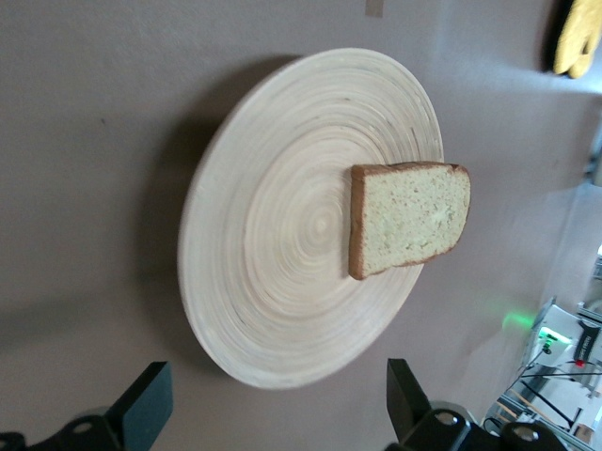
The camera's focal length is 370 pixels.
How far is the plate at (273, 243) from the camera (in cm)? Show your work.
Physical size ≈ 28.1 cm
Opposite edges: (273, 388), (339, 49)
Apparent size = √((339 - 273)² + (388 - 49)²) = 345 px
Depth = focal length × physical size / apparent size = 370 × 28.1 / 345 = 30.1 cm
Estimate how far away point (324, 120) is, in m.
0.30
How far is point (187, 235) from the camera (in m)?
0.22
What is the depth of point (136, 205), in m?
0.24
